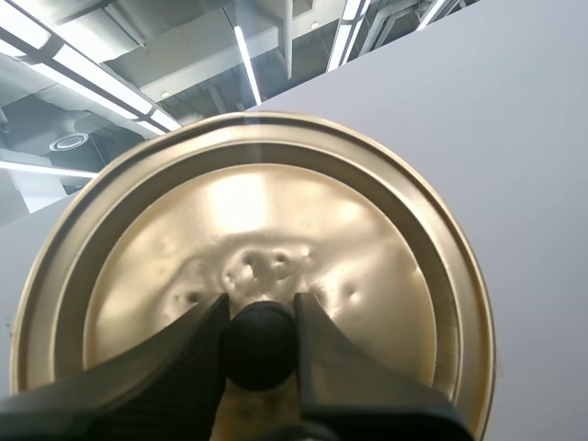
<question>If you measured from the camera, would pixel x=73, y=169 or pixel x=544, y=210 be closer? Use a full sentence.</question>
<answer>Between pixel x=544, y=210 and pixel x=73, y=169, the nearer to the camera turns out to be pixel x=544, y=210.</answer>
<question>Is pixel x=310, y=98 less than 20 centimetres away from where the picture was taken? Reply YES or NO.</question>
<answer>NO</answer>
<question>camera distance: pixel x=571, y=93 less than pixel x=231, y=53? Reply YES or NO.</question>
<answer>YES</answer>
